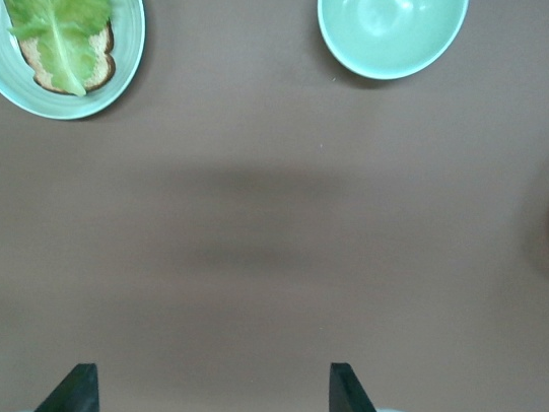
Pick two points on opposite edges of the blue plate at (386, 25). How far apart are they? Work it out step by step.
Physical span ≈ 12.9 cm
Opposite edges: (320, 27), (460, 27)
Span in pixels = 460 - 320 = 140 px
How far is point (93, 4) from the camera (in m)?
0.399
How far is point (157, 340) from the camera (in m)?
0.533
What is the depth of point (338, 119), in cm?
43.7
